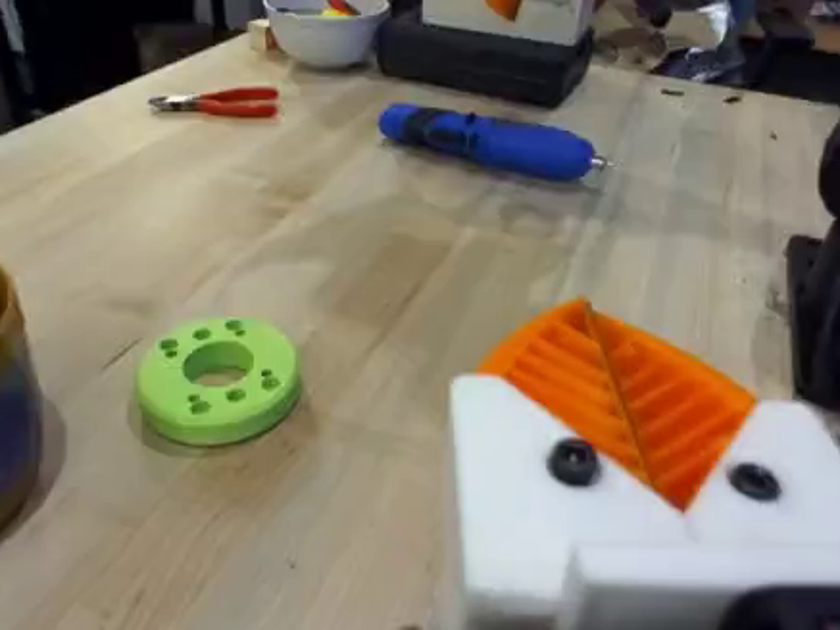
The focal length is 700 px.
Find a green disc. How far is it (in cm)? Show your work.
Position in the image: (202, 411)
Endpoints: (137, 382), (298, 382)
Size in pixels = 298 - 137 = 161 px
Real size ~ 8.5 cm
Depth = focal length * real size / size in pixels = 700 * 8.5 / 161 = 37.0 cm
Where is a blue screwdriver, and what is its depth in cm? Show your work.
Position in the image: (535, 150)
Endpoints: (378, 125), (606, 162)
Size in pixels = sqrt((606 - 378)**2 + (162 - 125)**2) = 231 px
Real size ~ 21.9 cm
Depth = focal length * real size / size in pixels = 700 * 21.9 / 231 = 66.4 cm
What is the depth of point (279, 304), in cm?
46.9
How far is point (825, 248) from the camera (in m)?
0.458
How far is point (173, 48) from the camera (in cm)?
229.6
